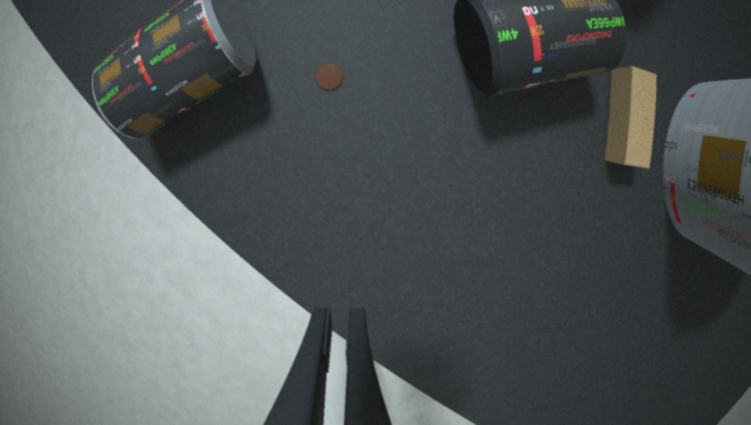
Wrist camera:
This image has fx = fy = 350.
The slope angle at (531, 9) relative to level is 16°.
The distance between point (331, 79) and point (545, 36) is 15.4 cm.
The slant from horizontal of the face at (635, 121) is 1°.
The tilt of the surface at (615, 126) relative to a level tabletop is 90°.
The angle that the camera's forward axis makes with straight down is 15°.
